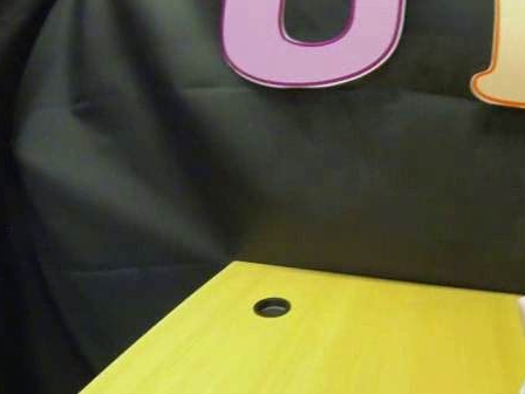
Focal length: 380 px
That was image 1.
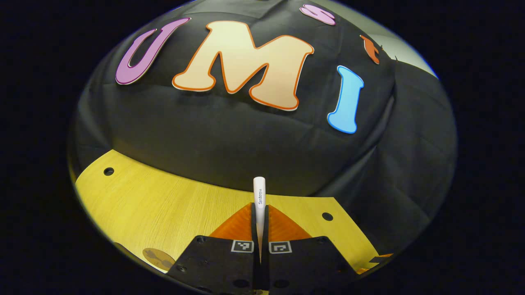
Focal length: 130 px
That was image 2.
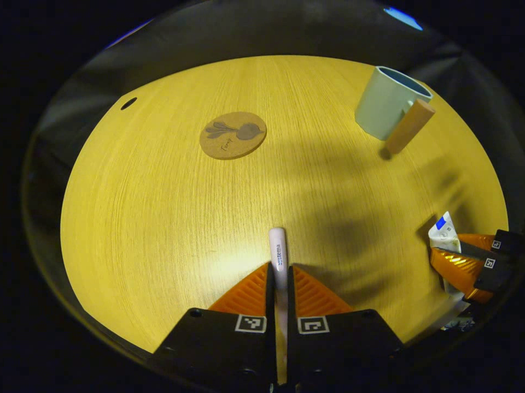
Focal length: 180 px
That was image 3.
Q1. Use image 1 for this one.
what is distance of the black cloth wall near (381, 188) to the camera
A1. Around 51.0 centimetres.

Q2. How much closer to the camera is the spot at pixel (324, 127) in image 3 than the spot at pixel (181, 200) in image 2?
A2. 10.9 centimetres.

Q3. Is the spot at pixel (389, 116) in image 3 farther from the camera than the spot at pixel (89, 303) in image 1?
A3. No.

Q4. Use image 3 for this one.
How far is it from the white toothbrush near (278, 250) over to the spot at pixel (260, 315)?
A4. Around 7.3 centimetres.

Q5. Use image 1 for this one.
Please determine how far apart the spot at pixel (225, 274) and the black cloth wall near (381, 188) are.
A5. Around 28.1 centimetres.

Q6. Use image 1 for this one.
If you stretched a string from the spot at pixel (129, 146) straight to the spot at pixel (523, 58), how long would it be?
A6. Around 60.2 centimetres.

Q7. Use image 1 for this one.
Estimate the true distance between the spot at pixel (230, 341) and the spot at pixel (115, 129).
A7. Around 43.8 centimetres.

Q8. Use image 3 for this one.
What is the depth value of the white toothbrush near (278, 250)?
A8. Around 13.8 centimetres.

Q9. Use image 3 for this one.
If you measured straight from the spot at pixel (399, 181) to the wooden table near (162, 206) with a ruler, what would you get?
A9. Around 26.4 centimetres.

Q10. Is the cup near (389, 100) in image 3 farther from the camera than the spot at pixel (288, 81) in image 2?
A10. No.

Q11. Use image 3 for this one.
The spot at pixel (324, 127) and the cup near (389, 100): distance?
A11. Around 8.8 centimetres.

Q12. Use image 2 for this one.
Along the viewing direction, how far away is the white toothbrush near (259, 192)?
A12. Around 13.8 centimetres.

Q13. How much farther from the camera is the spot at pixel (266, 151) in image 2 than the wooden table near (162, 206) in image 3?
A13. 22.2 centimetres.

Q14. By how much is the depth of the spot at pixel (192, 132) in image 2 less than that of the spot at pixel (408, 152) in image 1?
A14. 15.8 centimetres.

